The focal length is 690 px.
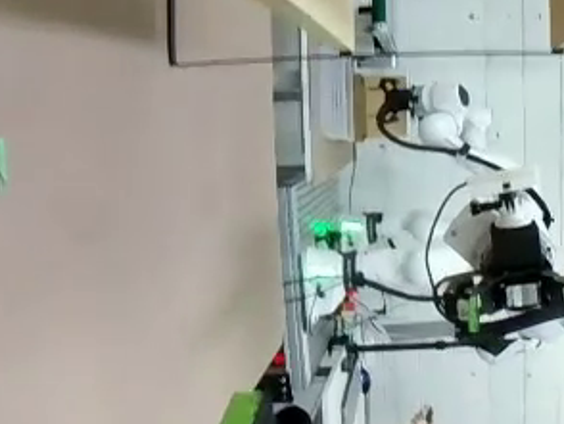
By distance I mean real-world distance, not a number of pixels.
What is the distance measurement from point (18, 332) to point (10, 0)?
19.5cm

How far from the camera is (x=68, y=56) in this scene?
466 millimetres

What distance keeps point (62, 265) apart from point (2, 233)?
73mm

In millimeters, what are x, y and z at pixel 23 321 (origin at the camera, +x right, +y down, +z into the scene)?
(-156, 63, 394)

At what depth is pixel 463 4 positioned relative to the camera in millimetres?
3413

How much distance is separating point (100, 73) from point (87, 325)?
188 millimetres

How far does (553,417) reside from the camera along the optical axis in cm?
328.3

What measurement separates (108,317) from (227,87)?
1.479 feet

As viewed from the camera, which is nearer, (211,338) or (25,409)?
(25,409)

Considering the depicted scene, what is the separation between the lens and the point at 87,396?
18.19 inches

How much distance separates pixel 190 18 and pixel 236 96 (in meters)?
0.216

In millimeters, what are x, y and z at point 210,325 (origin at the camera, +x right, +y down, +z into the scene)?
(-83, 126, 772)

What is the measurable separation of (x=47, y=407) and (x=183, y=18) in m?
0.447

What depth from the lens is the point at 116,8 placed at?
1.785 ft

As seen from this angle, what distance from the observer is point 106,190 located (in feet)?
1.704

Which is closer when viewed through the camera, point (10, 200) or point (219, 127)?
point (10, 200)

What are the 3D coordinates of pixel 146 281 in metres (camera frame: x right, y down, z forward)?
(-0.119, 0.059, 0.593)

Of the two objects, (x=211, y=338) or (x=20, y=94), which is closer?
(x=20, y=94)

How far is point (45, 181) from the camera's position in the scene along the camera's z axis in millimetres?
433

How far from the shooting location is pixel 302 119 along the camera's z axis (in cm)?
217.4

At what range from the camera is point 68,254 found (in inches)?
17.93
